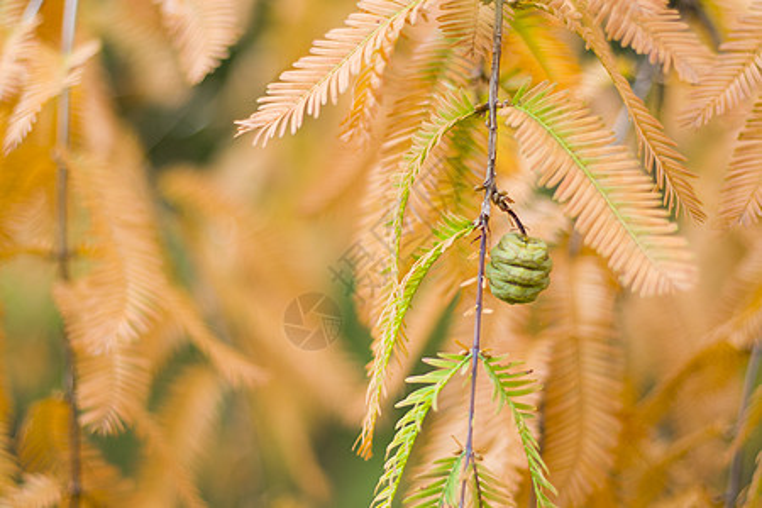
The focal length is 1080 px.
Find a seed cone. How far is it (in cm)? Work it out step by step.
Position in the image: (519, 268)
Edge pixels: (508, 302), (527, 237)
Size in pixels = √((527 - 508)² + (302 - 237)²) = 68 px
Actual size ≈ 1.9 cm
Depth = focal length · actual size / size in pixels = 1080 · 1.9 / 68 = 30.2 cm
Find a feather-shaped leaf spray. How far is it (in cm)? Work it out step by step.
Position in the image: (600, 190)
Edge pixels: (522, 90), (679, 288)
Size in pixels = √((679 - 522)² + (288 - 90)²) = 253 px
Actual size ≈ 7.1 cm
Depth = focal length · actual size / size in pixels = 1080 · 7.1 / 253 = 30.3 cm
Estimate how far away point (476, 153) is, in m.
0.343
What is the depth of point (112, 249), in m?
0.450
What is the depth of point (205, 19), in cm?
41.7
